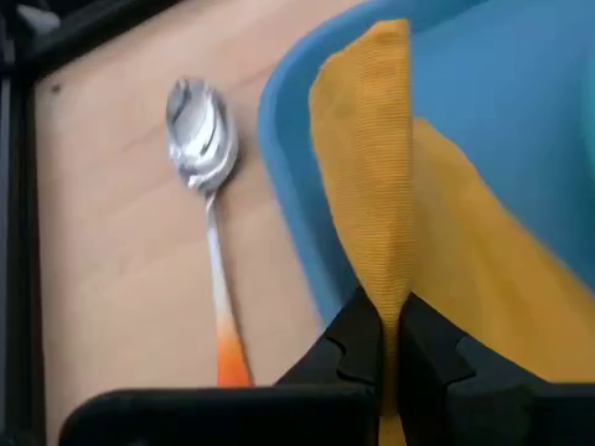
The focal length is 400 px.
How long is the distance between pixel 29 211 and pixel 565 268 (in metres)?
0.313

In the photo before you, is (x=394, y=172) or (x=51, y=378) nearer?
(x=394, y=172)

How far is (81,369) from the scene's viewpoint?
0.718 ft

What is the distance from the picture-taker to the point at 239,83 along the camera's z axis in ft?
0.889

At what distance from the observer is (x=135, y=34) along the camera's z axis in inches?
13.52

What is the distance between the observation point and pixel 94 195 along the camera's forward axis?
274 mm

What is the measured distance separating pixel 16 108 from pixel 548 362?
39.2 centimetres

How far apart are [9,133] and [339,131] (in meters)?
0.308

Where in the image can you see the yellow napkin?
(435, 266)

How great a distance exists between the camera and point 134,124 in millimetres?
293

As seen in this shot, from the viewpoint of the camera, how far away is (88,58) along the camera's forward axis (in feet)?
1.157

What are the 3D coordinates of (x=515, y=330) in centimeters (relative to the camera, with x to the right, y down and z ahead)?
(7.8, 3.8, 13.6)

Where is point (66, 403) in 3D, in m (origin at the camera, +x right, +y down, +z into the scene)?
(-0.116, 0.091, 0.212)

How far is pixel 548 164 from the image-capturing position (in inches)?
6.66

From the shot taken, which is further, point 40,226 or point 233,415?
point 40,226

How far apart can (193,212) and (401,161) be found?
0.174 m

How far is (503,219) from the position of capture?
0.517ft

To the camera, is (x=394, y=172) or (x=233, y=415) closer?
(x=233, y=415)
